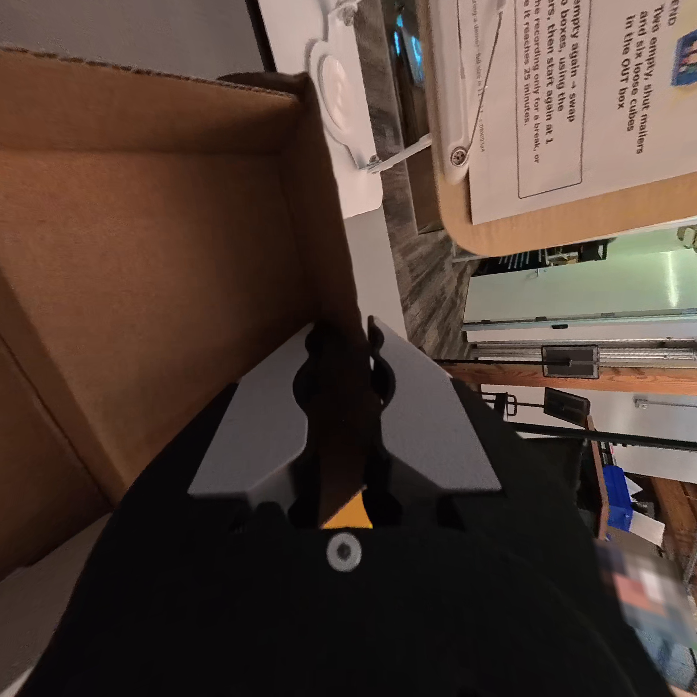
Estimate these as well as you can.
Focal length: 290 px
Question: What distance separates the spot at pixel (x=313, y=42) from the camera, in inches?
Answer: It's roughly 10.9 in from the lens.

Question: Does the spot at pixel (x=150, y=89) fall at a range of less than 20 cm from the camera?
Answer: Yes

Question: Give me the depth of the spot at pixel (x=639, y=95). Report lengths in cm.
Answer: It's roughly 18.2 cm from the lens.

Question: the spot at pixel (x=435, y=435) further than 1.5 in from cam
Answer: Yes

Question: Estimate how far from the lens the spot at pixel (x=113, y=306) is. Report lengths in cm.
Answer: Approximately 9.9 cm.

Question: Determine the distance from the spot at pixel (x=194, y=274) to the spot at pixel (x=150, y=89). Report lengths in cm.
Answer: I get 5.5 cm.

